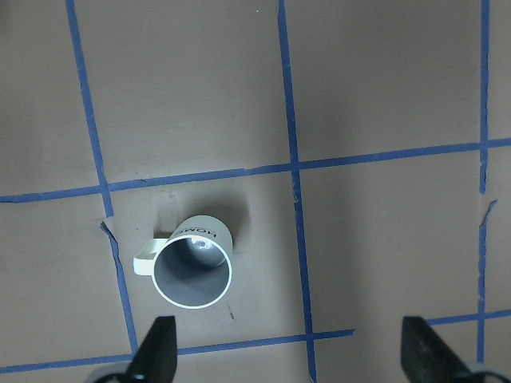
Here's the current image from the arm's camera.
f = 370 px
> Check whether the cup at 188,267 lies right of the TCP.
no
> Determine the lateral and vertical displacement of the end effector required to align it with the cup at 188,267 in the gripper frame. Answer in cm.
Move 10.1 cm to the left and 7.1 cm down.
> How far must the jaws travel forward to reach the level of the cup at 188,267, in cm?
30.8 cm more.
